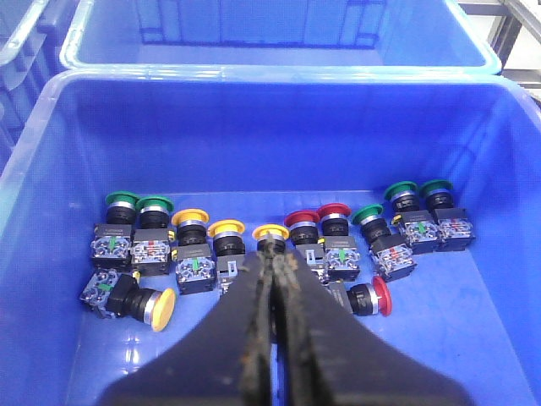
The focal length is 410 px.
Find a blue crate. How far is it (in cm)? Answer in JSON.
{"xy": [224, 40], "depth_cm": 68.3}
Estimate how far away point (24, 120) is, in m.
0.407
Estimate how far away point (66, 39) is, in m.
0.394
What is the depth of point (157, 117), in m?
0.389
